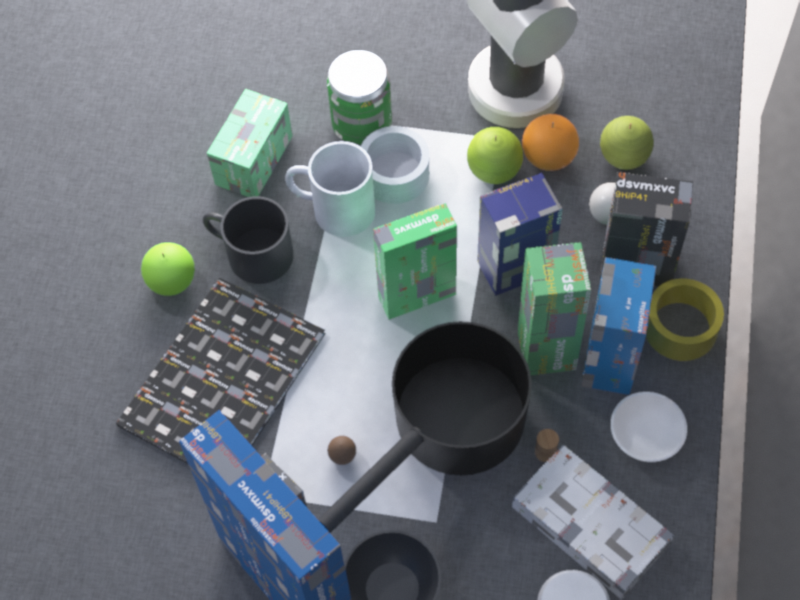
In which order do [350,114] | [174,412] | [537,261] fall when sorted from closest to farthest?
[537,261] → [174,412] → [350,114]

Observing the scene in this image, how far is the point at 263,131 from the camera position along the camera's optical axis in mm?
1907

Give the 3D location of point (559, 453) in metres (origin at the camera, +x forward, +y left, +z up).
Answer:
(1.712, -0.195, -0.188)

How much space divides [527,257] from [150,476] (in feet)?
1.792

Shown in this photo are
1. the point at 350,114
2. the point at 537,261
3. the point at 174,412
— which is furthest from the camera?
the point at 350,114

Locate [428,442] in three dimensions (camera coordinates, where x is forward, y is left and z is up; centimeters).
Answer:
(166.9, -3.4, -17.0)

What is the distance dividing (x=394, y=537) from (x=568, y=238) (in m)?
0.496

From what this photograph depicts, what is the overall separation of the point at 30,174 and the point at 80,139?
0.287 ft

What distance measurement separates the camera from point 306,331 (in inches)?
72.11

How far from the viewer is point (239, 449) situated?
56.21 inches

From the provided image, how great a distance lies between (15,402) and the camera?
1805 millimetres

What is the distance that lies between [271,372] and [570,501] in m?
0.418

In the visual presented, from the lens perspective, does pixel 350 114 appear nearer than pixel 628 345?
No

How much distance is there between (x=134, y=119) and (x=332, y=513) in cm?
72.9

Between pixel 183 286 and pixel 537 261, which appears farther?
pixel 183 286

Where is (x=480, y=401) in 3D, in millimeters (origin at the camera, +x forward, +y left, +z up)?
(1784, -103, -129)

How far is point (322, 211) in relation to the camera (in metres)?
1.874

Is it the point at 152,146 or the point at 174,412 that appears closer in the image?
the point at 174,412

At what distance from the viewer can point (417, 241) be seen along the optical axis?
1706 millimetres

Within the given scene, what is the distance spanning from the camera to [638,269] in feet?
5.518

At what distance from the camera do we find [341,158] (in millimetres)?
1890

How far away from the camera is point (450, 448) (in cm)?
166.1

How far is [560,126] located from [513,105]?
0.094 meters
